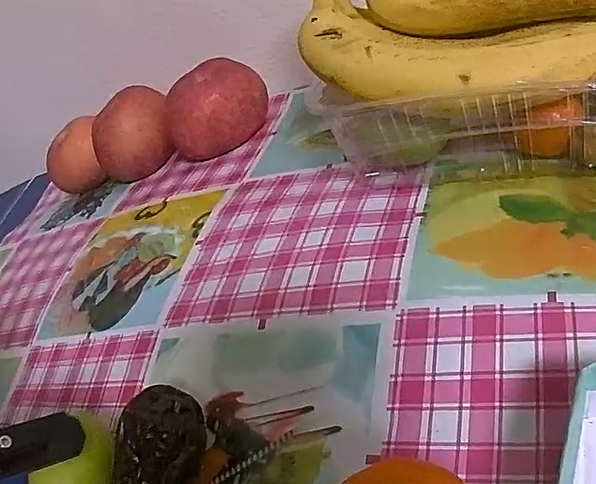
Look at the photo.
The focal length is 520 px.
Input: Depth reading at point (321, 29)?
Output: Looks like 9.9 in.
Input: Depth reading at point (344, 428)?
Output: Looks like 7.0 in.
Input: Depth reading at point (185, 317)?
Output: Looks like 10.0 in.
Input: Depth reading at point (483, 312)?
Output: Looks like 7.3 in.
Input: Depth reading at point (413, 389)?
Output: Looks like 7.0 in.
